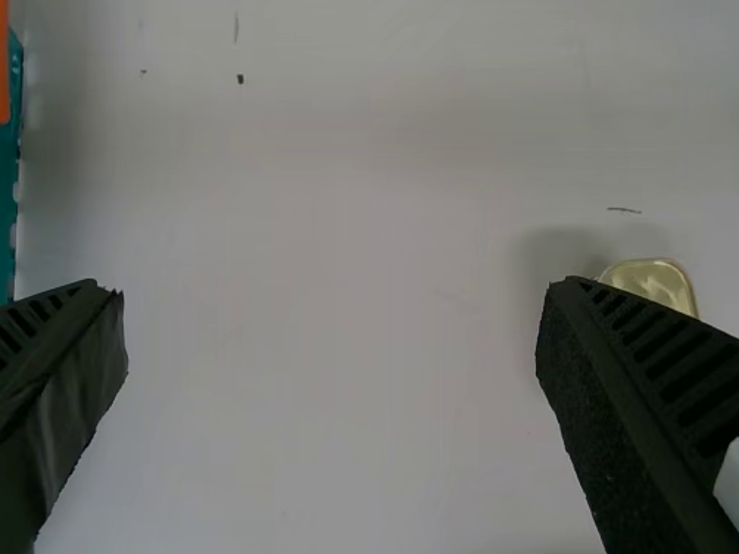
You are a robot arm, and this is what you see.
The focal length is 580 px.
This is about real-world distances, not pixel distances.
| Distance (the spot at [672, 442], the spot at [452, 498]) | 0.273 meters |
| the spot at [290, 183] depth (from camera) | 0.345 meters |
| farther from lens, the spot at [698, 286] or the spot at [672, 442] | the spot at [698, 286] |
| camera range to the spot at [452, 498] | 0.327 meters |
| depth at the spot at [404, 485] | 0.325 meters |
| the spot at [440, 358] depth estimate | 0.339 meters |
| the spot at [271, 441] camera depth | 0.321 meters |
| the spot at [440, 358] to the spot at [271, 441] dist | 0.106 meters |
